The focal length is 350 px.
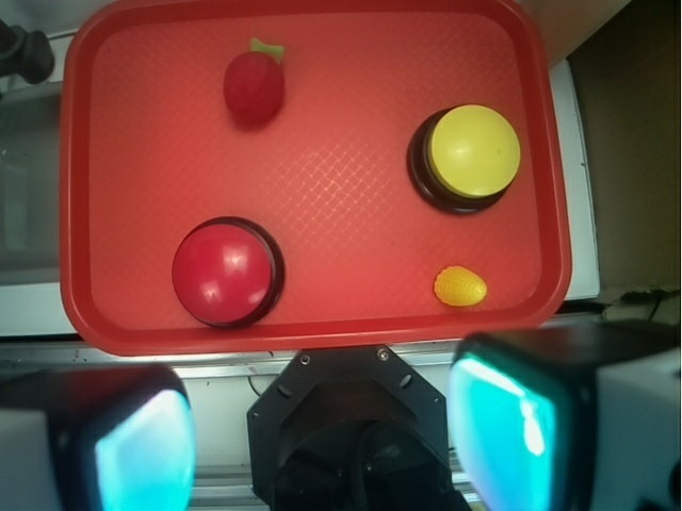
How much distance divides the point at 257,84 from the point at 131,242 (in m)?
0.16

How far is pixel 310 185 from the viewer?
0.28 meters

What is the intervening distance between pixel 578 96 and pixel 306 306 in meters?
0.32

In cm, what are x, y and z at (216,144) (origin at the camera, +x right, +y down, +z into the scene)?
(-8.7, -9.5, 28.3)

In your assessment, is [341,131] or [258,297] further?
[341,131]

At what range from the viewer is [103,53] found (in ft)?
0.93

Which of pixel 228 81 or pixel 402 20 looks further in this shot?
pixel 402 20

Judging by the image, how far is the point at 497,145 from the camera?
10.05 inches

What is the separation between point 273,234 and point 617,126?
0.30 m

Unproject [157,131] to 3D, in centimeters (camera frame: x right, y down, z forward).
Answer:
(-13.7, -10.6, 28.2)

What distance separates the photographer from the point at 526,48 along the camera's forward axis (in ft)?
0.95

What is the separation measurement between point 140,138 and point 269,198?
11.8 cm

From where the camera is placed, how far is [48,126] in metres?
0.28

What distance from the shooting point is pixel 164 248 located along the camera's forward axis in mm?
278

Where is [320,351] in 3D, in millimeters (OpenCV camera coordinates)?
(-3, 69, 265)

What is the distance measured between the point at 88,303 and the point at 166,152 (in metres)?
0.14

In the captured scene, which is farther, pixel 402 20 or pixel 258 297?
pixel 402 20

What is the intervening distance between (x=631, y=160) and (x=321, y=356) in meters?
0.29

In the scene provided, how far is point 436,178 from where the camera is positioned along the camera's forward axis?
26.2 centimetres

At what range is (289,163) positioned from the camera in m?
0.28

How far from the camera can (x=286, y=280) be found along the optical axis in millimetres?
280
